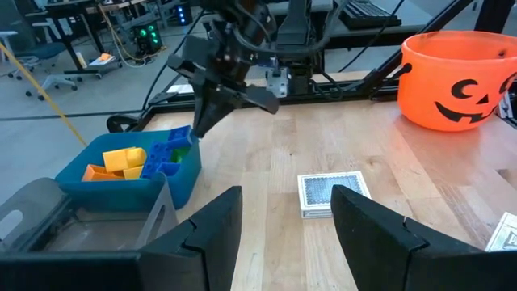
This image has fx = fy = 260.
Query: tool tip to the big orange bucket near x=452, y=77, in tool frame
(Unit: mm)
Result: Right 275 mm, up 23 mm, forward 304 mm
